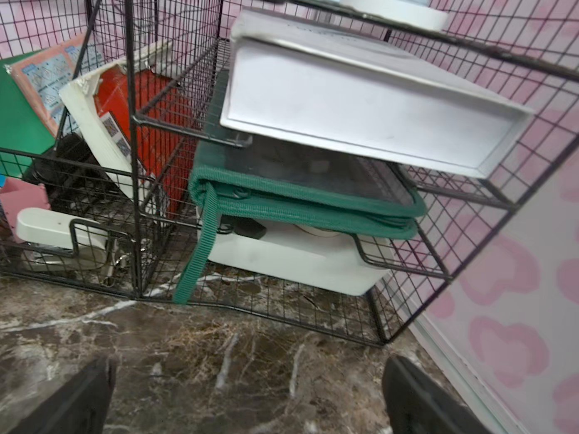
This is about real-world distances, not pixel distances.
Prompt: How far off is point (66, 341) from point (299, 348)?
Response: 17.8cm

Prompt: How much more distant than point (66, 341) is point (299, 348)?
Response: 5.8cm

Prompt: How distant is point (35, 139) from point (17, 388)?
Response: 23.4cm

